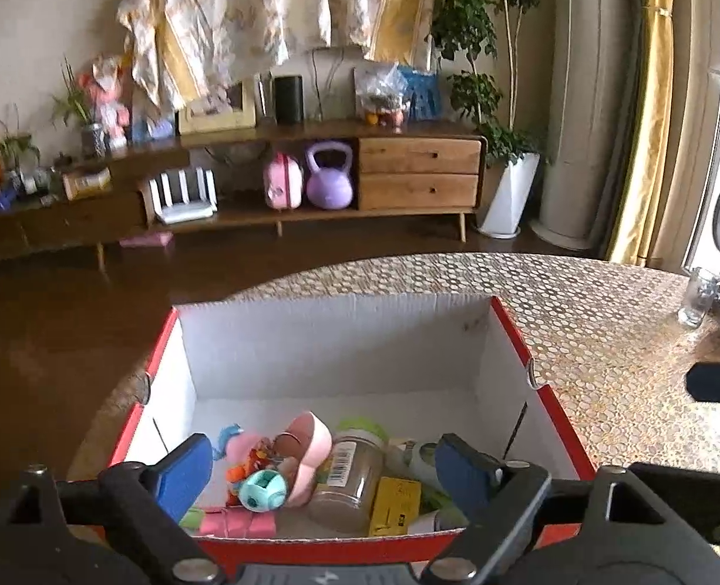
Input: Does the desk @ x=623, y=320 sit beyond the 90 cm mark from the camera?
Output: no
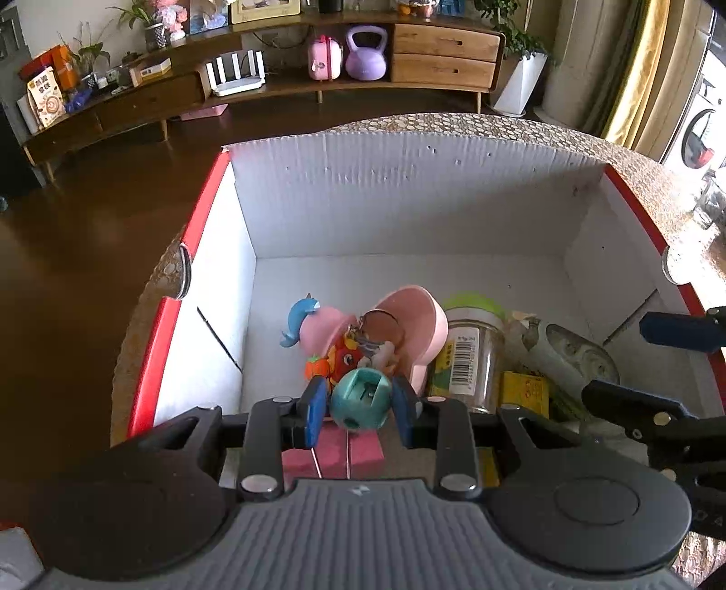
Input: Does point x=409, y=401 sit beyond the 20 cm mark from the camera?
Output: no
